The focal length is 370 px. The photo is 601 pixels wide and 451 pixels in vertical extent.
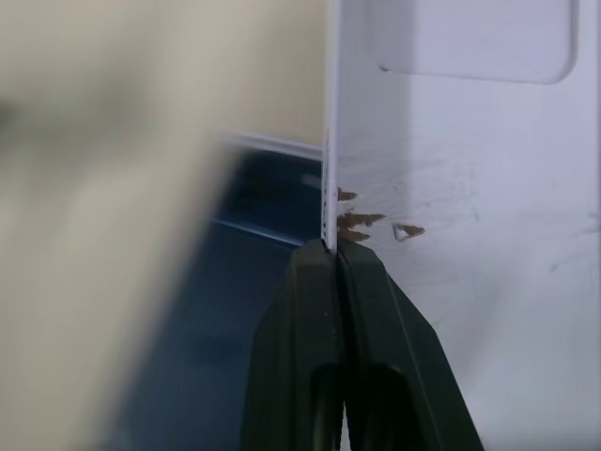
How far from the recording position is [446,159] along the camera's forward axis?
0.12 m

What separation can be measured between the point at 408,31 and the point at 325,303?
10.9cm

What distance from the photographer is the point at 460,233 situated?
11.7 cm

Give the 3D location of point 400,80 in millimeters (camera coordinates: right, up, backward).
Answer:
(36, 50, -128)

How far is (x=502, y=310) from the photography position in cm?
11.2

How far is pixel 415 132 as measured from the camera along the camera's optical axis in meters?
0.12

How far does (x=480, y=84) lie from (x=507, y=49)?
0.061 ft

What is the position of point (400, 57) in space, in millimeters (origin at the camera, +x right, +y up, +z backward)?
(37, 59, -129)

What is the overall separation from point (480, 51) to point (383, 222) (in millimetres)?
75

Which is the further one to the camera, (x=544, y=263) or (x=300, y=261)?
(x=544, y=263)

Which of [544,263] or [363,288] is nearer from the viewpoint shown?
[363,288]

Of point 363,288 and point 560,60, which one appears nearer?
point 363,288

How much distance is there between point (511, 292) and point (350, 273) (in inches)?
2.74

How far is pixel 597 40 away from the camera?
5.38 inches

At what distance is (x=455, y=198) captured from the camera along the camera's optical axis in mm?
119

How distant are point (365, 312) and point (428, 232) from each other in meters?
0.06

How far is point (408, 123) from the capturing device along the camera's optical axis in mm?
125

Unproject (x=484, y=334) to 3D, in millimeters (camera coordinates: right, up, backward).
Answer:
(57, -33, -110)

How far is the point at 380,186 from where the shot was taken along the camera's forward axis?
0.12 m

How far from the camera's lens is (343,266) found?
77mm
